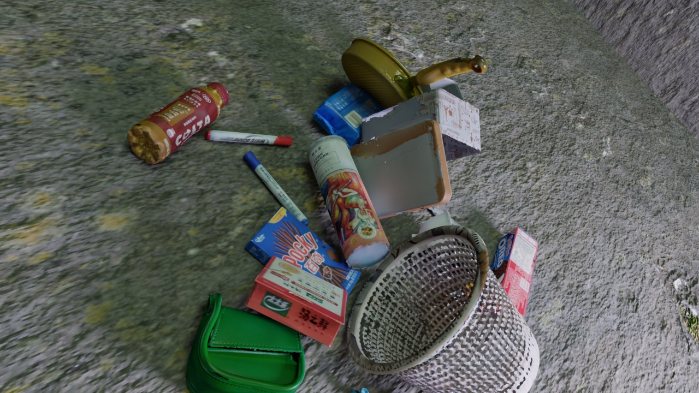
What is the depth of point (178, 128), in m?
0.696
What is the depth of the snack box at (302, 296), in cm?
61.4
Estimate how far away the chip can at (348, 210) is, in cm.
77.6
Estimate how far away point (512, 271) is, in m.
0.893
